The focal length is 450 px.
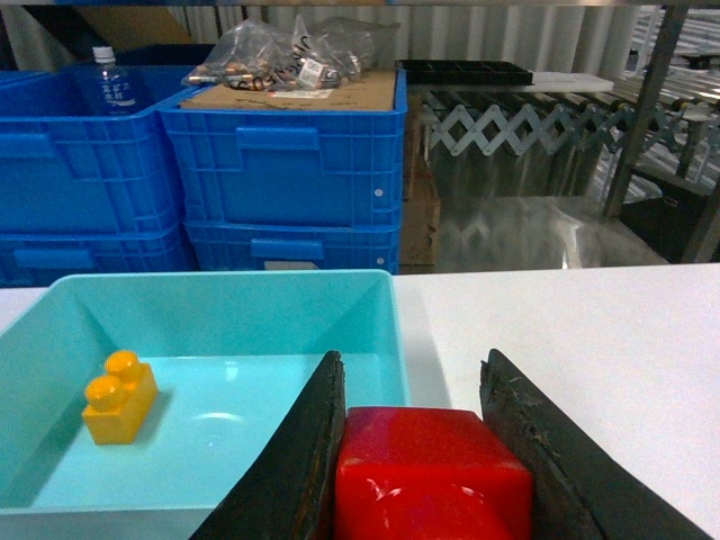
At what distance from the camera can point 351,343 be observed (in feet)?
1.542

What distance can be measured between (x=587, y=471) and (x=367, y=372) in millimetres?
392

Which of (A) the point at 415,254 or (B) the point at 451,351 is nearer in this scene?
(B) the point at 451,351

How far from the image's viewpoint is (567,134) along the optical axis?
1.513 metres

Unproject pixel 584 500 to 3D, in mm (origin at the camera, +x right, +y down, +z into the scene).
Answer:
(31, 31, 63)

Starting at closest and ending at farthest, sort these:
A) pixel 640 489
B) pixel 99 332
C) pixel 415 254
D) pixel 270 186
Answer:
pixel 640 489, pixel 99 332, pixel 270 186, pixel 415 254

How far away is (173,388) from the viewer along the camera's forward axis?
1.426 feet

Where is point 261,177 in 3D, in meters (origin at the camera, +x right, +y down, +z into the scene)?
(-0.142, -0.141, 0.614)

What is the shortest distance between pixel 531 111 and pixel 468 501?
1605 millimetres

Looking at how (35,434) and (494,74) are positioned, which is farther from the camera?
(494,74)

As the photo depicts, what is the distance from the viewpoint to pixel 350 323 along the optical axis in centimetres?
45.9

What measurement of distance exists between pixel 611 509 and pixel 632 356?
0.510m

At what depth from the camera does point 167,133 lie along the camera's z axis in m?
0.590

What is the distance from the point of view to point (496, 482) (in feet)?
0.239

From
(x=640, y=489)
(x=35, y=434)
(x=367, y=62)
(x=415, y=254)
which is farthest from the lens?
(x=415, y=254)

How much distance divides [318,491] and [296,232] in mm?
591

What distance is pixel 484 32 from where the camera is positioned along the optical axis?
6.373ft

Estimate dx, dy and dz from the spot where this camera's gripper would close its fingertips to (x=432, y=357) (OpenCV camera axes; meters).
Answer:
(0.062, 0.058, 0.381)

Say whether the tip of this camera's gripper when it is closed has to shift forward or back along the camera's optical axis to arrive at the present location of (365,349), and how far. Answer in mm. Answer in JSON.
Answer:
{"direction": "forward", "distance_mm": 372}

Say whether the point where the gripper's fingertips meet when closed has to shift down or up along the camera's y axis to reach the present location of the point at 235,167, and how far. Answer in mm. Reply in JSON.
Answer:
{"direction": "up", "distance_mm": 176}

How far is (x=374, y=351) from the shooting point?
475mm

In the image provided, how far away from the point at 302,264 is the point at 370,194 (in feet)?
0.488

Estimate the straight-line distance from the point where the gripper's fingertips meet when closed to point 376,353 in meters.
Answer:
0.377

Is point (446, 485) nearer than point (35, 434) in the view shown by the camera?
Yes

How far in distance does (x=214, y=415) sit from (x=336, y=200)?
0.335m

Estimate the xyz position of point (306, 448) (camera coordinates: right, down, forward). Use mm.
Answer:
(-9, 25, 68)

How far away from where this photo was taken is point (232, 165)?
60.6cm
